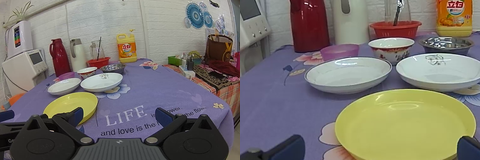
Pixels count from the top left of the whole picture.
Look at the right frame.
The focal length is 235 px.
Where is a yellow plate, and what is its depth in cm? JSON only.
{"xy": [404, 128], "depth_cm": 31.8}
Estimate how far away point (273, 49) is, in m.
0.953
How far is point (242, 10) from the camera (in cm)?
70.8
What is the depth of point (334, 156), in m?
0.268
